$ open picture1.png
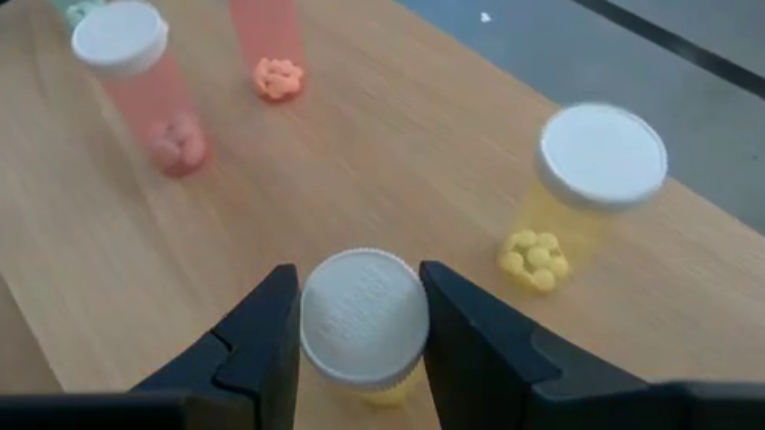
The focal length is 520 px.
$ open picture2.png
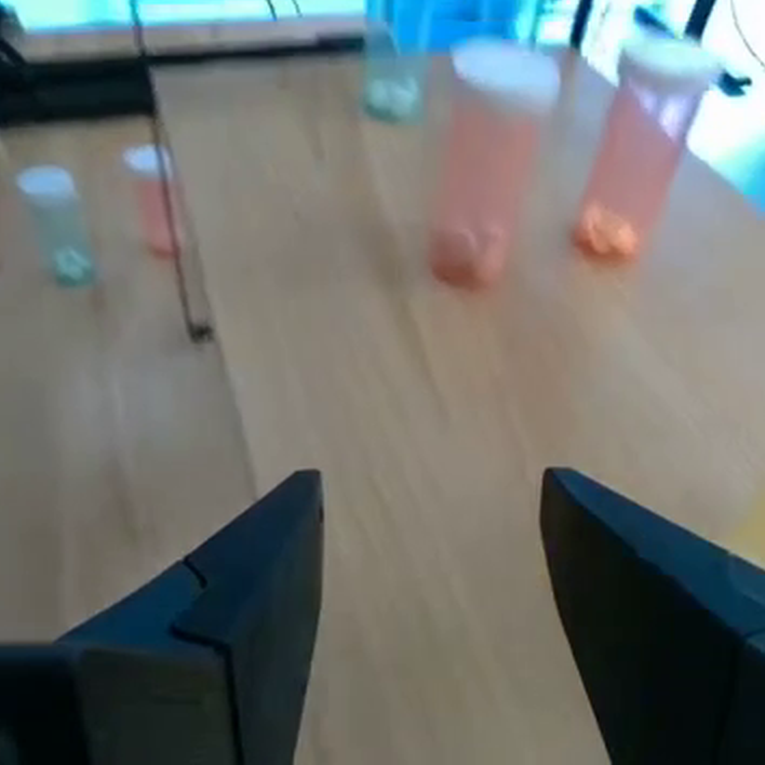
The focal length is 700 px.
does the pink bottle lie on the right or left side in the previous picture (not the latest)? Left
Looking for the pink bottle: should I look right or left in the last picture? Right
